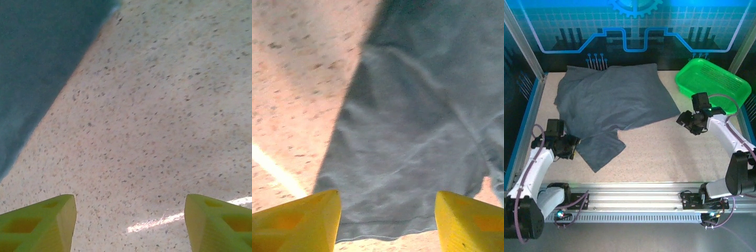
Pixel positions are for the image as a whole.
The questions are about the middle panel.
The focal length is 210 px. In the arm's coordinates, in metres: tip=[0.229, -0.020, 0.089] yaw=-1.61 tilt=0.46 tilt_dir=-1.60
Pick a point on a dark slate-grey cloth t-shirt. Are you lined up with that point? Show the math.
Dark slate-grey cloth t-shirt: pixel (427, 120)
Going straight down, the gripper lands at: (341, 127)
Error right in the image ≈ 0.079 m
Error up in the image ≈ -0.010 m, after correcting for the viewing angle (in raw pixels, the point is above the landing spot)
Image right, in the arm's axes = (cos(yaw), sin(yaw)) = (cos(-1.61), sin(-1.61)) = (-0.039, -0.999)
Image up, in the arm's axes = (-sin(yaw), cos(yaw)) = (0.999, -0.039)
Move = error right × image right + error up × image up = 0.079 × (-0.039, -0.999) + (-0.010) × (0.999, -0.039) = (-0.013, -0.079) m
Target = tip + move = (0.229, -0.020) + (-0.013, -0.079) = (0.216, -0.099) m
Distance to move = √((-0.013)² + (-0.079)²) = 0.080 m
Lined up (within 0.02 m)? 0.080 ≥ 0.02, so no
